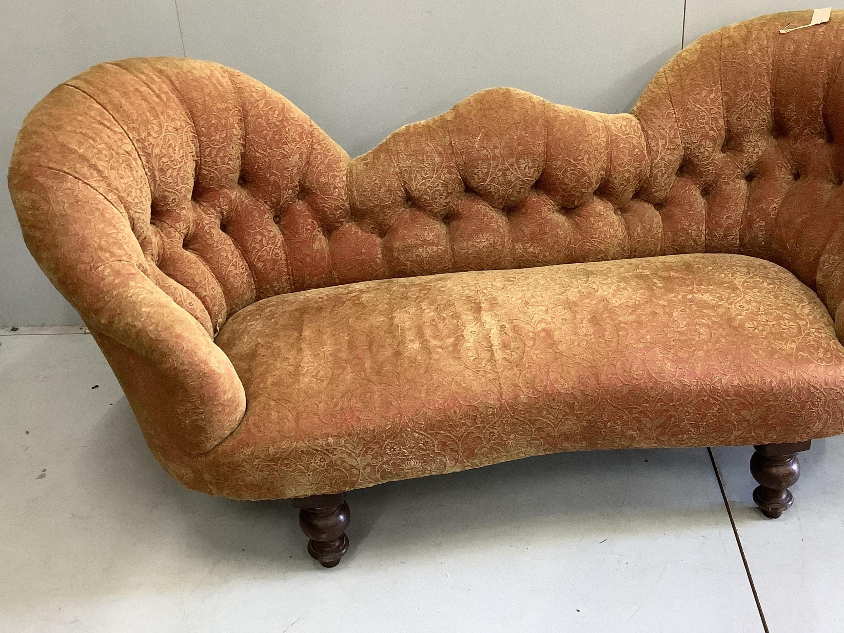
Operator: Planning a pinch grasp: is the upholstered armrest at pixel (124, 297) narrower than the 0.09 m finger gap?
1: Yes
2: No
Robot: 2
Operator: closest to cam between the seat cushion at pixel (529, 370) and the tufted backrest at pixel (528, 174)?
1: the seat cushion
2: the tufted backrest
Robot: 1
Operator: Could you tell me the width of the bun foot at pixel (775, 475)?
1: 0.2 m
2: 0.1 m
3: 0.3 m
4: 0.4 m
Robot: 2
